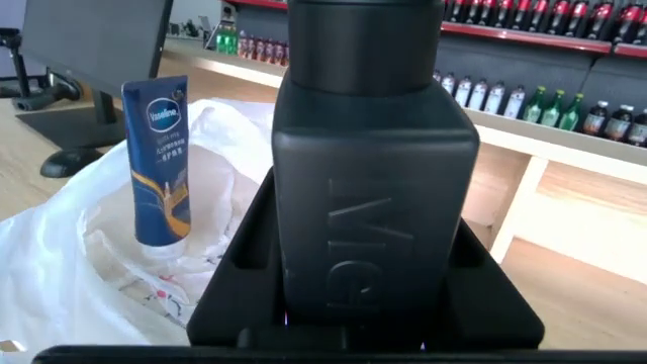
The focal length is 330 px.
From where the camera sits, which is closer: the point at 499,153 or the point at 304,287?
the point at 304,287

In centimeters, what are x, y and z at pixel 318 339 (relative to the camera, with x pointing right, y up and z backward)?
(0.0, -2.9, -6.1)

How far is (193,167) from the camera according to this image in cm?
42.8

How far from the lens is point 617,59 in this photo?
158.7 cm

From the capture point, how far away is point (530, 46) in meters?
1.733

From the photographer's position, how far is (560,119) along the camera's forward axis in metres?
1.673

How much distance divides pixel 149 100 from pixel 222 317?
0.921 feet

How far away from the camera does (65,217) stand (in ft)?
1.008

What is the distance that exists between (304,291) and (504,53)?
7.004ft

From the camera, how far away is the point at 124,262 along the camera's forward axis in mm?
335

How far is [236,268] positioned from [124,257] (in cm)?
32.2

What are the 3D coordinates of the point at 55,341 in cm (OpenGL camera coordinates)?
(-18.0, -10.7, -22.6)

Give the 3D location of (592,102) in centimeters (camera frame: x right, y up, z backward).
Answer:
(139.9, 41.9, -169.5)

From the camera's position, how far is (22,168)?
50.7 centimetres

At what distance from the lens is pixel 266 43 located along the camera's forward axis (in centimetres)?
209.5

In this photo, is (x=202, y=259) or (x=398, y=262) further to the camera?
(x=202, y=259)

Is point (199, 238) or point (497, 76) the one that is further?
point (497, 76)

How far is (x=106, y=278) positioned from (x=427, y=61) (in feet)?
1.166

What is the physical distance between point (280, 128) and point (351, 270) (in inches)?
1.26

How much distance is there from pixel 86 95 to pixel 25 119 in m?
0.187

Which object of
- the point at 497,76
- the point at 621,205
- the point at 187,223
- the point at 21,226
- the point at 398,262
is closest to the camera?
the point at 398,262

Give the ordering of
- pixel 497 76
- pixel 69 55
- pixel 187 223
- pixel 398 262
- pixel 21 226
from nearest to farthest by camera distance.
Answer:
pixel 398 262, pixel 21 226, pixel 187 223, pixel 69 55, pixel 497 76

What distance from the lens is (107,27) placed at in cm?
55.3
